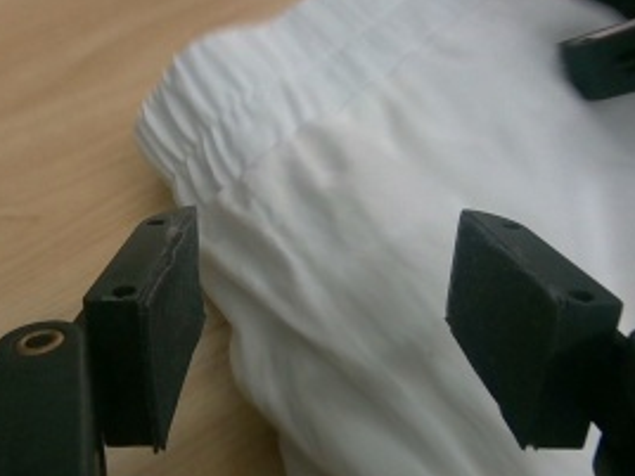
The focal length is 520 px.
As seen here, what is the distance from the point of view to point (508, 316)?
0.09m

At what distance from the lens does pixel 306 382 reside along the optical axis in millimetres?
149

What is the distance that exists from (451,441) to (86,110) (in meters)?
0.19

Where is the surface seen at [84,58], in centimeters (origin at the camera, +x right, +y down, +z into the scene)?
(-10.7, -8.2, 22.6)

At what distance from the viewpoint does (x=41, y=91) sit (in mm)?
212

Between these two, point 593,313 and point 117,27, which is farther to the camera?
point 117,27

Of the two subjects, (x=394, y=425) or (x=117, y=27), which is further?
(x=117, y=27)

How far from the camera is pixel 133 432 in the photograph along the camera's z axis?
0.257 ft

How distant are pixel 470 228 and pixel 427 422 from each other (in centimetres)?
5.6

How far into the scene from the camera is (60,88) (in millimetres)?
215

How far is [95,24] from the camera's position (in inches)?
9.37

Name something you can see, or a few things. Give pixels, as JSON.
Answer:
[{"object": "garment", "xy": [489, 162]}]

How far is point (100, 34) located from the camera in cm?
23.6

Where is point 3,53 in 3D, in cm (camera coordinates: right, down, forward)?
(-14.1, -8.3, 21.9)

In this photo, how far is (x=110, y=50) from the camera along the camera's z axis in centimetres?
23.1

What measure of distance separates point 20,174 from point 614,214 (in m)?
0.24

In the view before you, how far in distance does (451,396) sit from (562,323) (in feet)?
0.22
